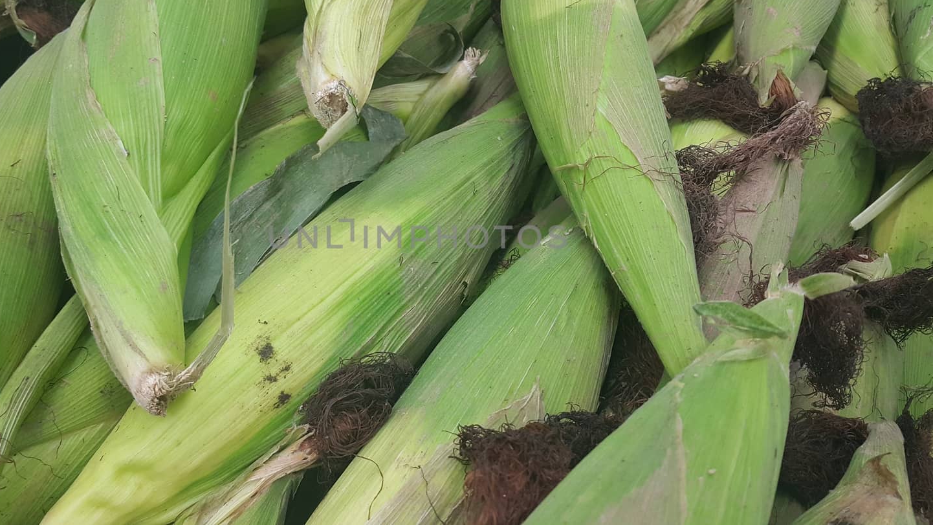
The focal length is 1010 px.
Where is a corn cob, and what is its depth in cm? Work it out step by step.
Position in the image: (479, 385)
Edge pixels: (348, 522), (601, 261)
Size in the image = sqrt((601 - 348)^2 + (522 - 261)^2) = 363 px
True size ≈ 14.5 cm
Depth = focal length * true size / size in the image = 1010 * 14.5 / 363 = 40.3 cm
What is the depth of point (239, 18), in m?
0.453
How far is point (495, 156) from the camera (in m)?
0.474
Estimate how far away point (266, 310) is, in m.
0.408
